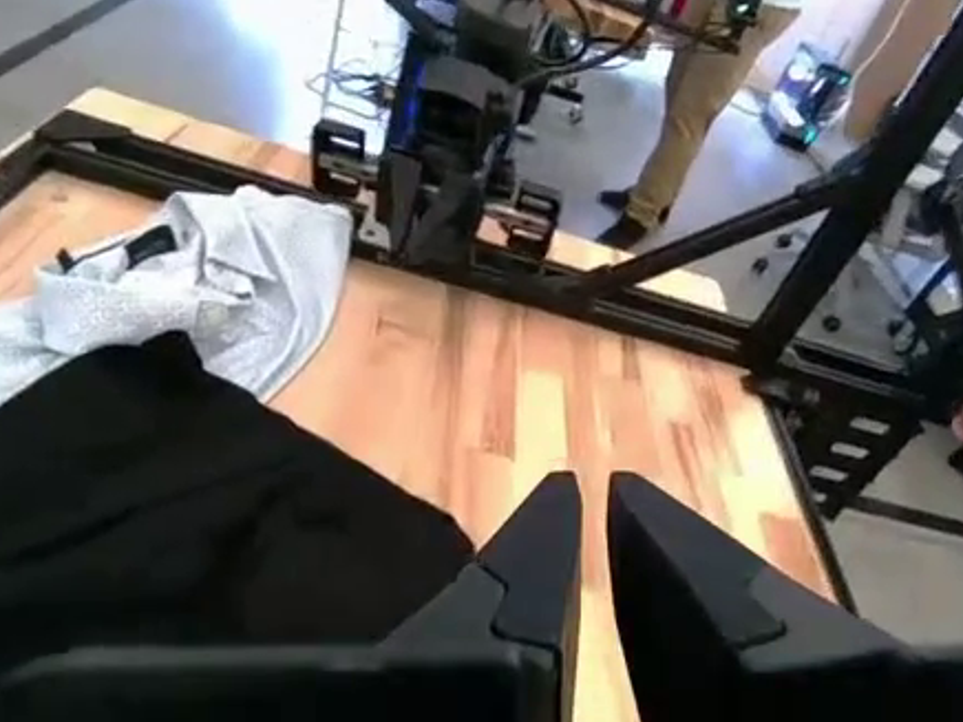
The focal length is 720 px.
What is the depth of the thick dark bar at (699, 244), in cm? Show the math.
Physical size ≈ 27.7 cm
Endpoints: (578, 292), (849, 186)
Apparent size = √((849 − 578)² + (292 − 186)²) = 291 px
Distance = focal length × physical size / apparent size = 720 × 27.7 / 291 = 68.5 cm
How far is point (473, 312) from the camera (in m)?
0.707
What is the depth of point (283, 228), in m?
0.630
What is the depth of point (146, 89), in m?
2.462
